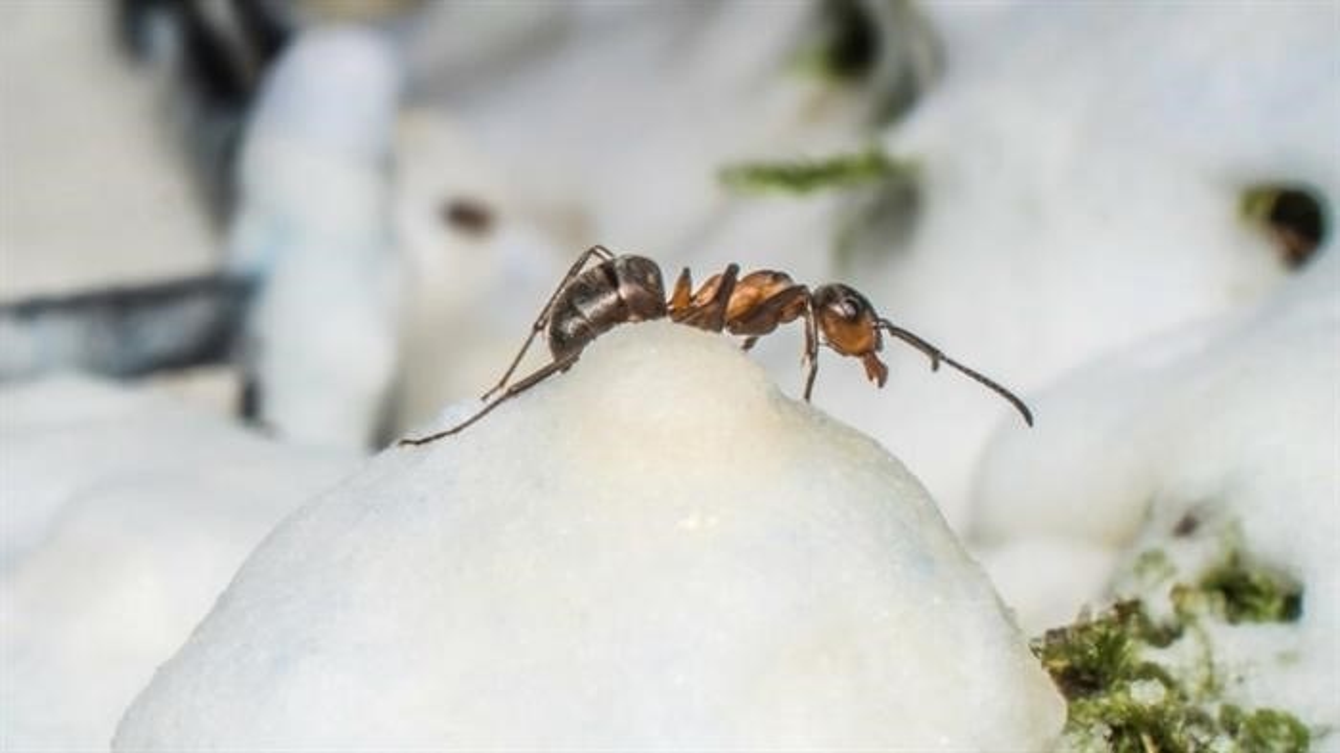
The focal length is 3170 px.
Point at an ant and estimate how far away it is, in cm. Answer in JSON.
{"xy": [705, 309], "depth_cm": 6.6}
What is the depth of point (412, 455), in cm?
5.9
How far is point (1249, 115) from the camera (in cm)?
7.7
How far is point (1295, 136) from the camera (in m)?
0.08
